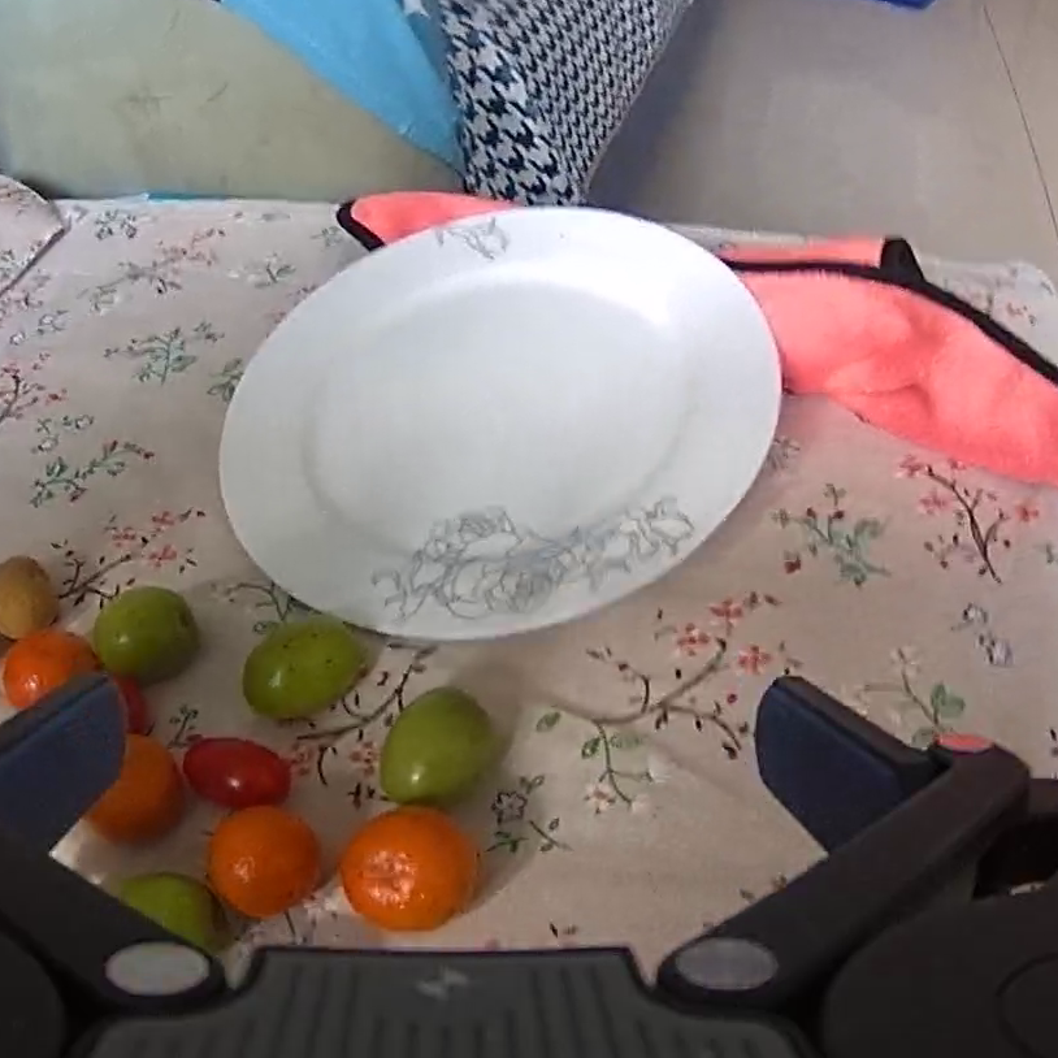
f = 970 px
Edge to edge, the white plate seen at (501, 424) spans 202mm.
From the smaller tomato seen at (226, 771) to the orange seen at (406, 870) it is 63mm.
